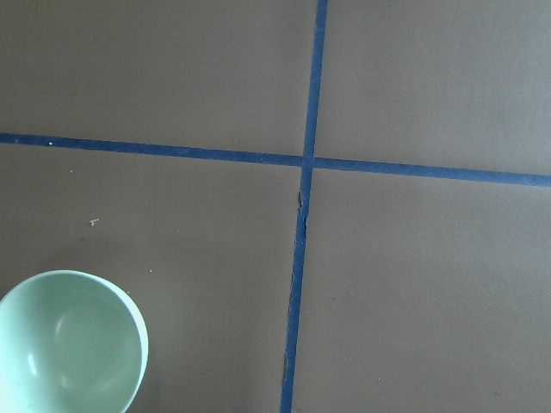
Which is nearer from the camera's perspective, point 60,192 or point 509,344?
point 509,344

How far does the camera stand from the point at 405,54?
381 mm

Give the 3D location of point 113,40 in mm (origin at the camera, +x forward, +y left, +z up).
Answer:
(396, 163, 165)

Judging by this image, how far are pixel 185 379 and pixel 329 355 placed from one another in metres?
0.135

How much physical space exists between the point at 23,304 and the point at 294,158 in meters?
0.268

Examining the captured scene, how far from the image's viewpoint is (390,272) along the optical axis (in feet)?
1.204

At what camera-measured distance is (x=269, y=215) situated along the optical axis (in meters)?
0.376

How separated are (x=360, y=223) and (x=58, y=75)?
0.330m

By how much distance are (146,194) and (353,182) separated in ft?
0.648

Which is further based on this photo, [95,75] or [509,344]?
[95,75]

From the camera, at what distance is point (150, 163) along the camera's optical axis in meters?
0.385

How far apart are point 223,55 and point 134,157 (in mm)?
132

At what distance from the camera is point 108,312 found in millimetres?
368

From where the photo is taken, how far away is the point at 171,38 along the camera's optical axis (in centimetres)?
39.3

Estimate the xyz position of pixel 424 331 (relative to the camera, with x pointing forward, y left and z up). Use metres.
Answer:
(0.362, -0.134, -0.115)

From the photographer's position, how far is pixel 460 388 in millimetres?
356

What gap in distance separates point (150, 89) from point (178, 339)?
0.242 m

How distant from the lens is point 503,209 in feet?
1.202

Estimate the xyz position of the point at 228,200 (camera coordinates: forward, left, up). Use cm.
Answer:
(37.9, 4.6, 0.5)

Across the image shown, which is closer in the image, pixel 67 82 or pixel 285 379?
pixel 285 379

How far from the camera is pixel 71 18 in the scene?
40.0 centimetres
